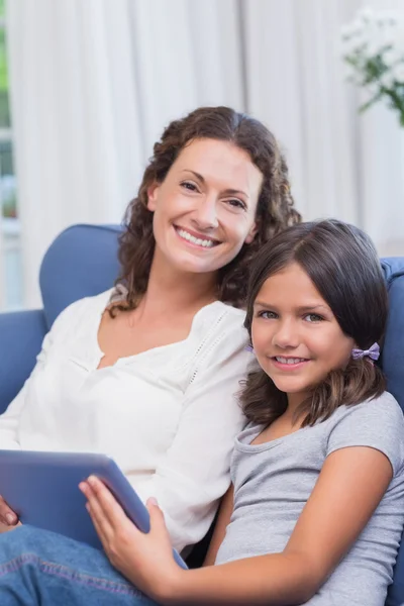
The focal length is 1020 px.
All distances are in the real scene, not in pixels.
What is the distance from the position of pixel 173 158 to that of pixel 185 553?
2.36 feet

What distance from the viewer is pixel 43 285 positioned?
2.25 m

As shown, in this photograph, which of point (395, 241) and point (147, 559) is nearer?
point (147, 559)

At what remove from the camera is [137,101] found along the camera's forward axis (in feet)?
12.1

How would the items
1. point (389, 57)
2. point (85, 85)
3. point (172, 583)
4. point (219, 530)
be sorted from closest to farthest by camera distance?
1. point (172, 583)
2. point (219, 530)
3. point (389, 57)
4. point (85, 85)

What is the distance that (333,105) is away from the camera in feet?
11.7

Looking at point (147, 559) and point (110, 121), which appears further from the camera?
point (110, 121)

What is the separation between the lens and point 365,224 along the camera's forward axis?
357cm

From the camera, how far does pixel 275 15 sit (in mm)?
3568

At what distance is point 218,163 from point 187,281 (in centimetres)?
23

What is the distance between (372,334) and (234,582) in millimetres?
446

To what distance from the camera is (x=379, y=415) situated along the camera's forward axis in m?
1.42

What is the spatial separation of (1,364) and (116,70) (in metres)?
1.80

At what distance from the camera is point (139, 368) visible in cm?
173

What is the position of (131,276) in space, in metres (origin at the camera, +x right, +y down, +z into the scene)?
(-0.14, -0.05, 2.02)

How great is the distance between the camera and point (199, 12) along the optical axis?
3.65m

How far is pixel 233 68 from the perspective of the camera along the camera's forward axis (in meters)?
3.72

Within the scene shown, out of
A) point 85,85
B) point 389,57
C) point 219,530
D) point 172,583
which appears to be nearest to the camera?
point 172,583

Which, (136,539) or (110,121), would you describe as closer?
(136,539)

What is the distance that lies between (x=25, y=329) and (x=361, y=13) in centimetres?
158

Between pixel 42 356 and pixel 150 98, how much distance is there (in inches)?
73.3

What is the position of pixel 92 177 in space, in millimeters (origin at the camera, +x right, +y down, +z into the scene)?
(-393, -451, 3641)

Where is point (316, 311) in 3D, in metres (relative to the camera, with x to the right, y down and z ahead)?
(0.17, 0.01, 1.48)
